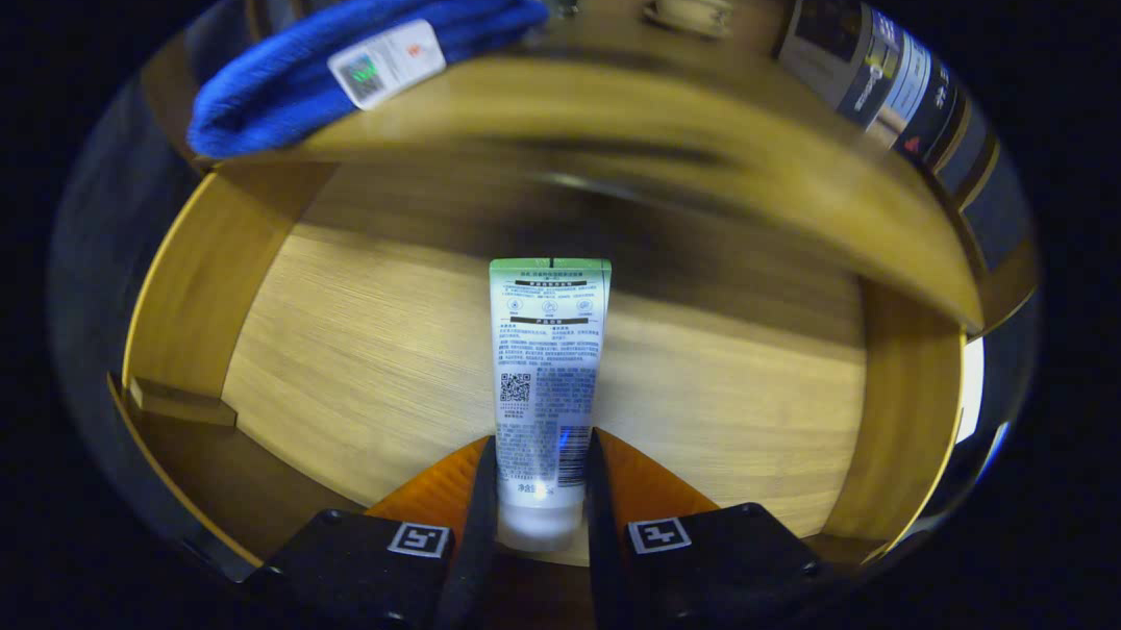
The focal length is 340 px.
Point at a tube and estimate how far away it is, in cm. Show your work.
Location: (550, 377)
Opposite edges: (496, 404), (593, 404)
Span in the image = 593 - 496 = 97 px
Physical span ≈ 3.3 cm
Distance from the camera = focal length · physical span / span in the image = 340 · 3.3 / 97 = 11.6 cm
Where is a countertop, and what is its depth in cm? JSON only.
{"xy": [657, 135], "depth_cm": 11.7}
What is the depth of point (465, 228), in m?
0.20
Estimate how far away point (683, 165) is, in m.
0.11
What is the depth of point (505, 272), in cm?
10.3
